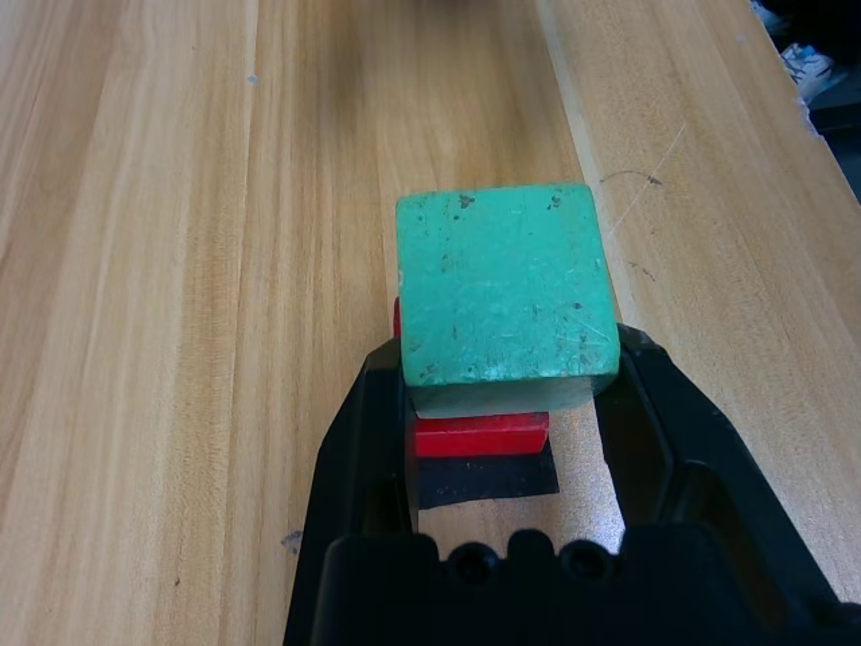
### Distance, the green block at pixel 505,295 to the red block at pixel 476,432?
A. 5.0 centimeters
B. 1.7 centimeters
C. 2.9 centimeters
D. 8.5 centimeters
A. 5.0 centimeters

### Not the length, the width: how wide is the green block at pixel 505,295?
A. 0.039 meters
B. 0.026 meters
A. 0.039 meters

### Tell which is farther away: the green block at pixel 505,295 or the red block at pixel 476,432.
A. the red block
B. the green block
A. the red block

